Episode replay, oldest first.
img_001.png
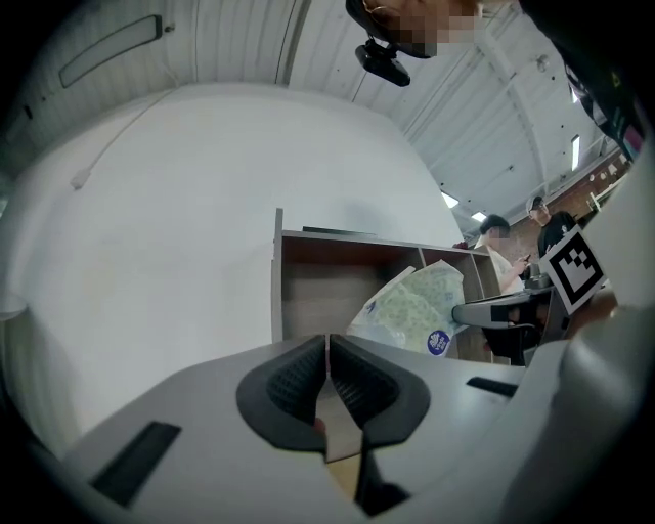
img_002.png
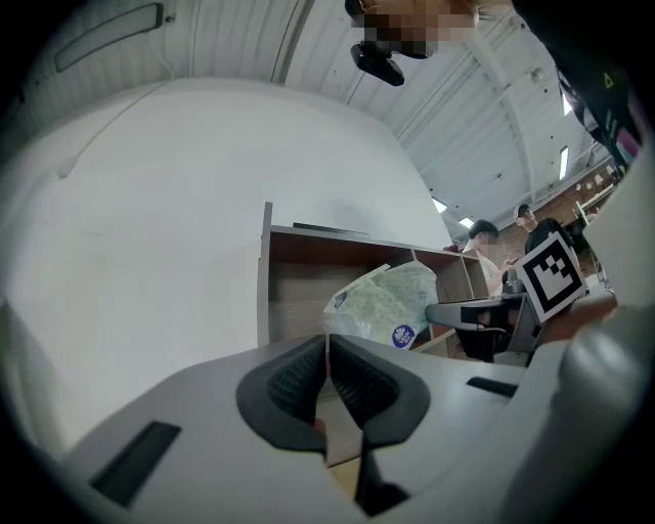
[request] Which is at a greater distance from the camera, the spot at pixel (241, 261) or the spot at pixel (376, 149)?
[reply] The spot at pixel (376, 149).
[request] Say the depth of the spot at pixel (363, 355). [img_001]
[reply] Close to 7.5 cm.
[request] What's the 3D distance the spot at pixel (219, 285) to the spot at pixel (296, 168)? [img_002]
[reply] I'd say 42.8 cm.
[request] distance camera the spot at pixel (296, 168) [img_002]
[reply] Depth: 47.2 cm.
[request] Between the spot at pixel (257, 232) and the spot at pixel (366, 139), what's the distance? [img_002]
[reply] Estimated: 88.7 cm.
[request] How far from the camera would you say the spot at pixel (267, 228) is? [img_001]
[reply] Roughly 38.5 cm.
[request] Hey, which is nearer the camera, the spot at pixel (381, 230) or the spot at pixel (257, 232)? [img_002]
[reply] It's the spot at pixel (257, 232).
